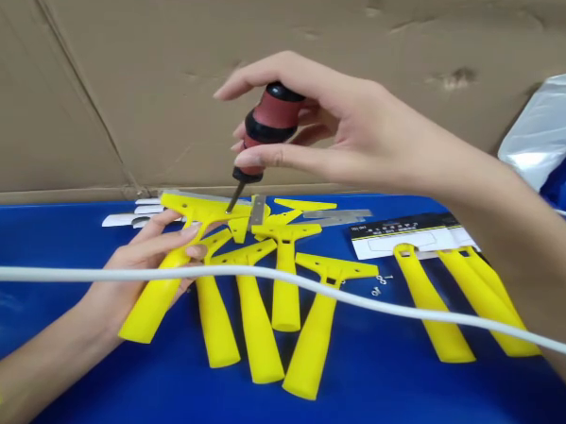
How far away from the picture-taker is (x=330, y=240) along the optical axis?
0.427 meters

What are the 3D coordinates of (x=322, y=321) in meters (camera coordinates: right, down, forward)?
(0.038, 0.143, 0.318)

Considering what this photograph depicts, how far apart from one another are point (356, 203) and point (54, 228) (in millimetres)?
473

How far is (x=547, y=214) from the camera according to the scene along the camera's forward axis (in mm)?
189

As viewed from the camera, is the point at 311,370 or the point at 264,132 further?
the point at 311,370

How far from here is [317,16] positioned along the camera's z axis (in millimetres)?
281

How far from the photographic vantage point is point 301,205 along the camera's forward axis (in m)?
0.490

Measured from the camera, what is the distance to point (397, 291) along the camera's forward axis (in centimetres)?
37.1

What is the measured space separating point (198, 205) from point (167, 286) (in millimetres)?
111

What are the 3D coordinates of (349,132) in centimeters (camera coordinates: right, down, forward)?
(3.6, -5.9, 16.8)

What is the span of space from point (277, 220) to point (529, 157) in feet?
1.269

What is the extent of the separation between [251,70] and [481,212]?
0.171 metres

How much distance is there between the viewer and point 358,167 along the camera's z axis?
176 millimetres

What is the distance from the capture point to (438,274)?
39.5 centimetres

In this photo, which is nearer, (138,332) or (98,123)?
(138,332)

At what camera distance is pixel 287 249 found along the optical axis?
398mm

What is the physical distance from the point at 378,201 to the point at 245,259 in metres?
0.257

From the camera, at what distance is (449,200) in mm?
189

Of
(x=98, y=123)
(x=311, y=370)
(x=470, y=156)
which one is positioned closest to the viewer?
(x=470, y=156)

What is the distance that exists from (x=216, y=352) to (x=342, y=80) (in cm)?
30.8

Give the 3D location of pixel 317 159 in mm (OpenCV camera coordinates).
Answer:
(20, -43, 182)

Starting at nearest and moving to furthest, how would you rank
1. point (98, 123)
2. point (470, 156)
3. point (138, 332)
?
point (470, 156), point (138, 332), point (98, 123)
